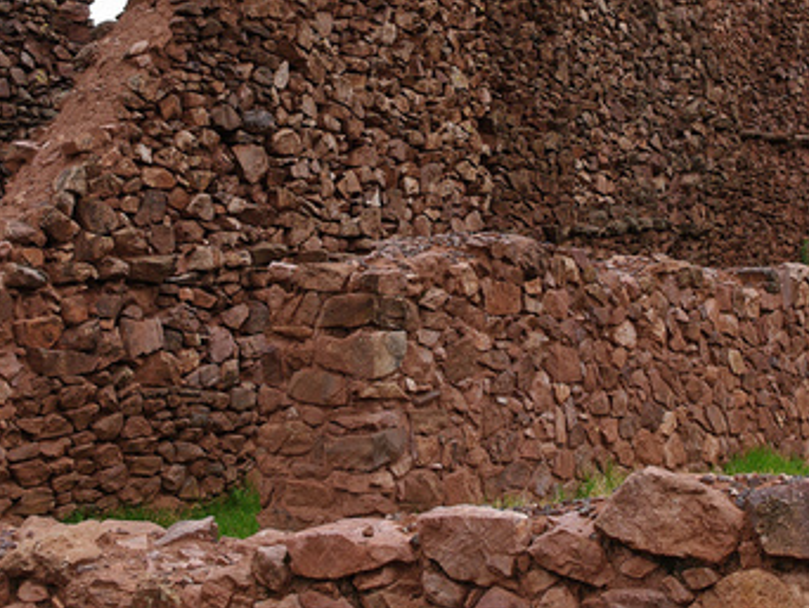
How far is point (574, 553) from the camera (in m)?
4.023
